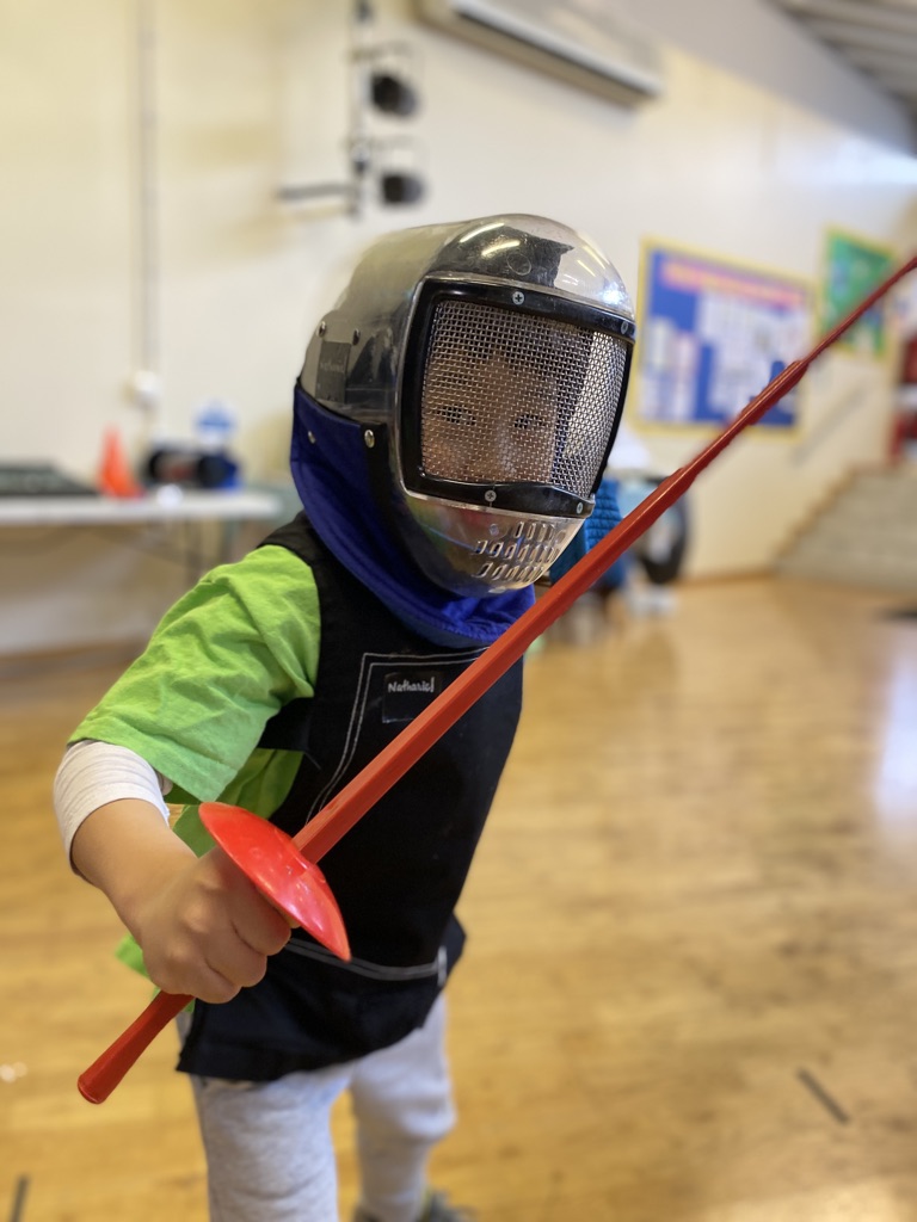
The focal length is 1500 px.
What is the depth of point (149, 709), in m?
1.04
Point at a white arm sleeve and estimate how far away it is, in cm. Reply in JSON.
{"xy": [102, 783], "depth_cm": 101.2}
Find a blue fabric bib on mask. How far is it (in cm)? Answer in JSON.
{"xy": [370, 539], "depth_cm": 115.2}
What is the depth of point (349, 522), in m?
1.15
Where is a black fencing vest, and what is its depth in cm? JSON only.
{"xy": [374, 852], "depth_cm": 117.3}
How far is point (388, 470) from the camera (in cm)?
111.1
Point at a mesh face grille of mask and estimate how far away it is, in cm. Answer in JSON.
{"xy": [516, 399], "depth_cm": 109.7}
